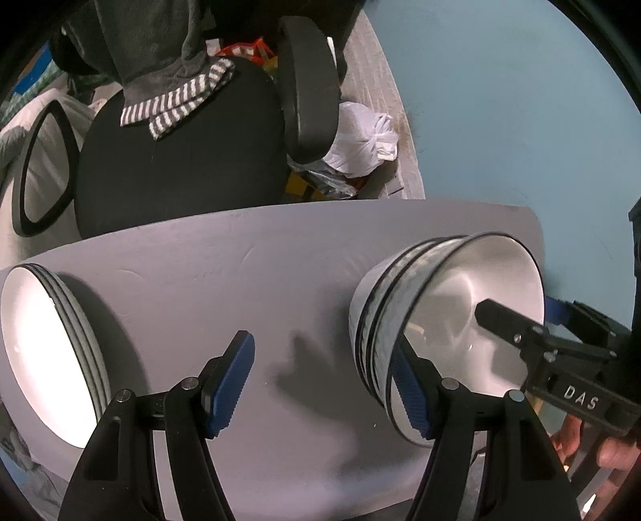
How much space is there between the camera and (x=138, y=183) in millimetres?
335

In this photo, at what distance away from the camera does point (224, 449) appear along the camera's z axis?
6.60 inches

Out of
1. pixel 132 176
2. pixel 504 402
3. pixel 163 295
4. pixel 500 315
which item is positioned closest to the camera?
pixel 504 402

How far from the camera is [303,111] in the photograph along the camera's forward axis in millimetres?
224

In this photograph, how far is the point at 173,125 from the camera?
0.334 m

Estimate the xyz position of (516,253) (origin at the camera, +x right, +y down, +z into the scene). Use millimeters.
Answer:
(105, -9, 100)

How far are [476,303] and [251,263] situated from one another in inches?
6.13

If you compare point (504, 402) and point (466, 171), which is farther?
point (466, 171)

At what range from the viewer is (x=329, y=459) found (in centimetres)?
18.6

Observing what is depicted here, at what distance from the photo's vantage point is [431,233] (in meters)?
0.192

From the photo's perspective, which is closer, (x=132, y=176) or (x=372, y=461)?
(x=372, y=461)

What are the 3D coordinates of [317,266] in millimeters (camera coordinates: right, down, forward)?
(-1, -3, 176)

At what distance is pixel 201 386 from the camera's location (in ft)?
0.239

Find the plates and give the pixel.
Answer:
(48, 353)

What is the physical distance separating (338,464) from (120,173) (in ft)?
1.831

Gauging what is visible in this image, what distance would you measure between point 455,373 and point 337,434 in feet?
0.390

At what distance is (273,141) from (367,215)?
0.931 feet

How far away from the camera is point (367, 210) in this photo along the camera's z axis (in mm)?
181
